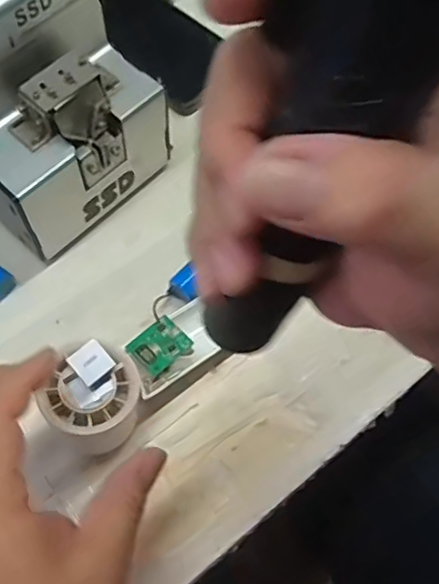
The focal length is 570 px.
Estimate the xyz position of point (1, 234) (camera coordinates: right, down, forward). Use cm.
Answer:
(-16.3, -4.2, 41.9)

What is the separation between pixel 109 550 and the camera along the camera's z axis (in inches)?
8.85

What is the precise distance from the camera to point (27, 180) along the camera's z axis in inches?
13.43

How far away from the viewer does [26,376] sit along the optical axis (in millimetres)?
251

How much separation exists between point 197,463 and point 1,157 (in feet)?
0.72

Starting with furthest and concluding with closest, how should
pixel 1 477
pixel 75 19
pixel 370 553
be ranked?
pixel 370 553 > pixel 75 19 > pixel 1 477

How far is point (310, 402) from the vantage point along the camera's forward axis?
364 millimetres

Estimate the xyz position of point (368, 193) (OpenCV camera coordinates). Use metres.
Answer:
(0.033, -0.022, 0.134)

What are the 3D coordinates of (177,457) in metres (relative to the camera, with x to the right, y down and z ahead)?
(-0.025, 0.101, 0.338)

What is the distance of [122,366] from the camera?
1.057 feet

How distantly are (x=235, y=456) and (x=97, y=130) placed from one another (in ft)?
0.73

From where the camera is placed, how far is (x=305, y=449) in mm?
351

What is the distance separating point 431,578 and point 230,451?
34.2 centimetres

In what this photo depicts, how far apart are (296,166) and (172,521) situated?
0.25 metres

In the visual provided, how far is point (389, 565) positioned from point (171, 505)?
1.164ft

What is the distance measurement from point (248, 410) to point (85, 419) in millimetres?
106

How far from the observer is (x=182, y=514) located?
32.7cm

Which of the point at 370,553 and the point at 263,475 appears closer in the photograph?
the point at 263,475

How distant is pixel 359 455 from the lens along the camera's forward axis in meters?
0.59

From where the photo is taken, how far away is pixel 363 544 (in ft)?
1.93

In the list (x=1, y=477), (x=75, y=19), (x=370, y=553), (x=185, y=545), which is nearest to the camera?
(x=1, y=477)

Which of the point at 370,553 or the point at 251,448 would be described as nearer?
the point at 251,448

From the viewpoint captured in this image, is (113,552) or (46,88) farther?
(46,88)
